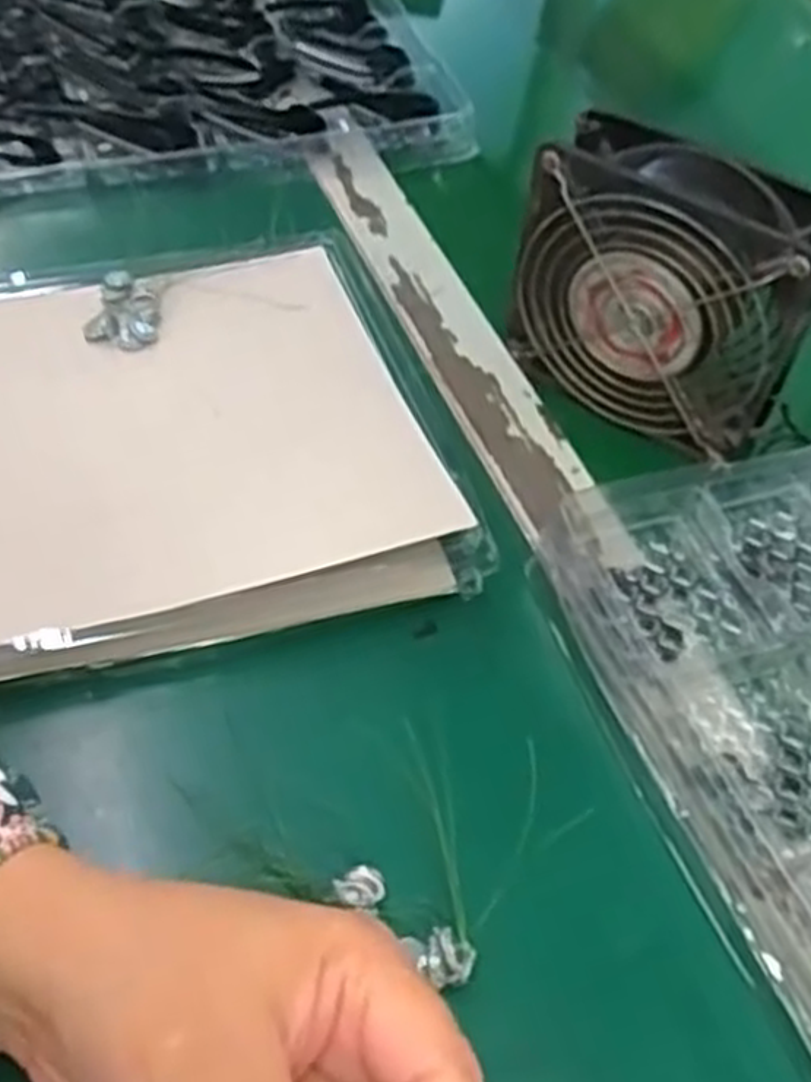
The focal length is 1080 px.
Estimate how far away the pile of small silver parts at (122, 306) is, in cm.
47.3
